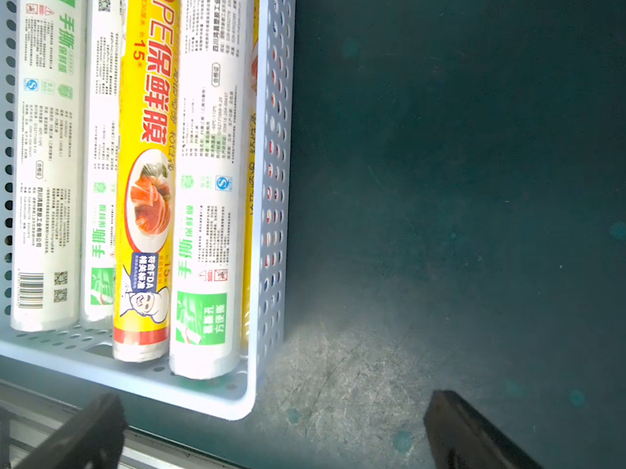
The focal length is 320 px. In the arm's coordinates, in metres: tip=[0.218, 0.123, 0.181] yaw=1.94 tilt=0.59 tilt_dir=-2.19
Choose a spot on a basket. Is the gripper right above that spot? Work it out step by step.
Basket: at (222, 397)
Spot straight below the gripper: (342, 306)
Offset right in the image ≈ -0.064 m
Offset up in the image ≈ -0.044 m
Image right, in the arm's axes = (cos(yaw), sin(yaw)) = (cos(1.94), sin(1.94)) = (-0.361, 0.933)
Image up, in the arm's axes = (-sin(yaw), cos(yaw)) = (-0.933, -0.361)
Move = offset right × image right + offset up × image up = -0.064 × (-0.361, 0.933) + (-0.044) × (-0.933, -0.361) = (0.064, -0.044) m
Target = tip + move = (0.218, 0.123) + (0.064, -0.044) = (0.282, 0.079) m
Length of the move = √(0.064² + (-0.044)²) = 0.078 m
Lined up (within 0.02 m)? 0.078 ≥ 0.02, so no
